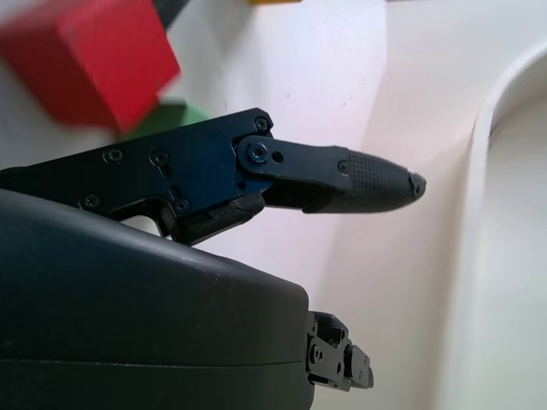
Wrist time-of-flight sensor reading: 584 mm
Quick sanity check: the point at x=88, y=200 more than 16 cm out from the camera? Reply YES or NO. NO
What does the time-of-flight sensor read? 584 mm
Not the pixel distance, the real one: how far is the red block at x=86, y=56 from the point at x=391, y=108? 74.9 cm
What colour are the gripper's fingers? The gripper's fingers are black.
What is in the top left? a red block
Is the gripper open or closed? open
